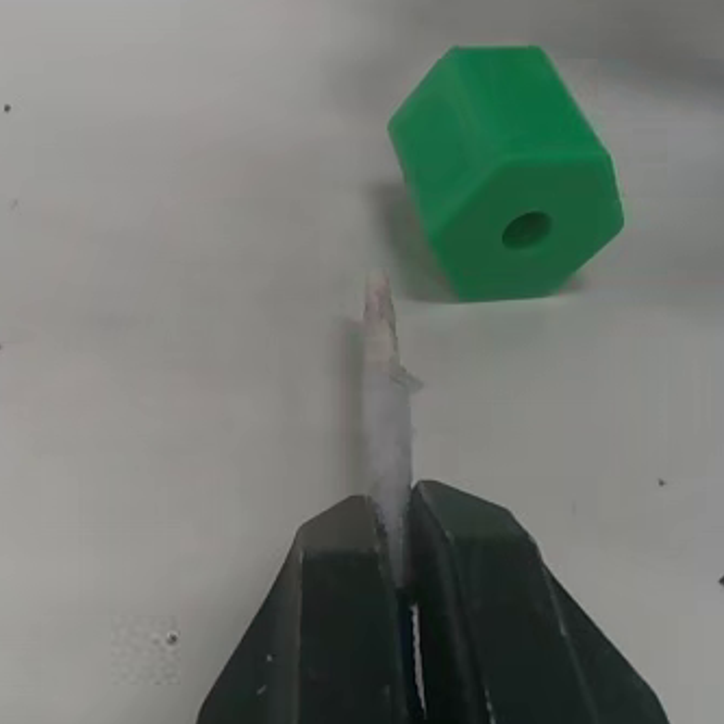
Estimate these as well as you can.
Determine the length of the green block. (in m) Around 0.039 m.
The green block less wide than 0.04 m? Return a boolean. True
